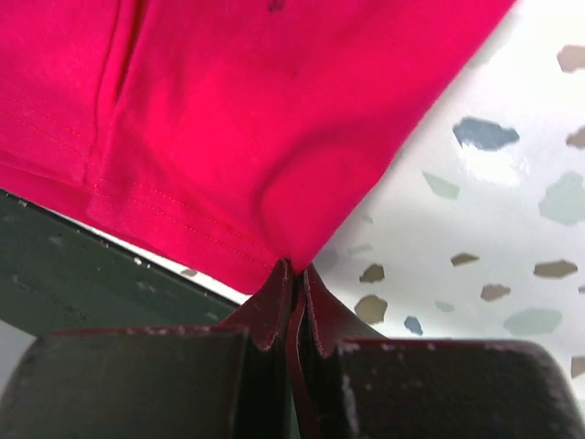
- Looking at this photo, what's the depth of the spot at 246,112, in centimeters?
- 12.0 cm
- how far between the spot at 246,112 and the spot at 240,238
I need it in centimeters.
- 4.9 cm
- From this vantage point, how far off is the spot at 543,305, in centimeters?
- 14.2 cm
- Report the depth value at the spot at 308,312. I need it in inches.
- 3.6 in
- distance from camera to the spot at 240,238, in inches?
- 5.6 in
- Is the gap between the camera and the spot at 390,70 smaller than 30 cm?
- Yes
